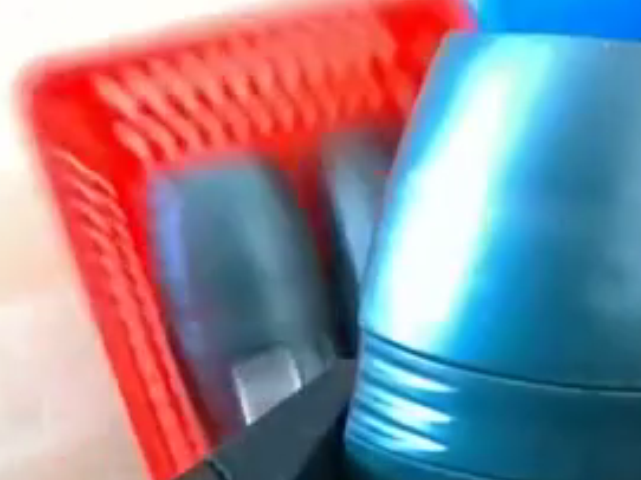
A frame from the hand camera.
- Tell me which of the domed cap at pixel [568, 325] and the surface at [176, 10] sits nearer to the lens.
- The domed cap at pixel [568, 325]
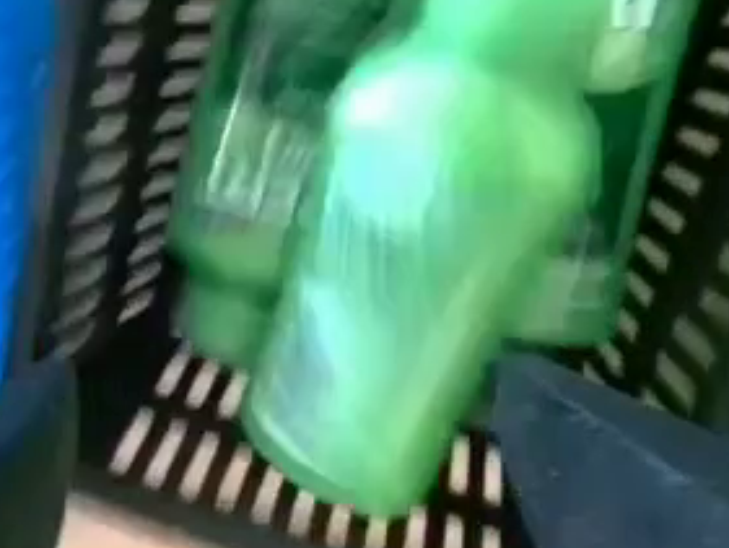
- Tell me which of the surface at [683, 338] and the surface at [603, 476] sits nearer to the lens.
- The surface at [603, 476]
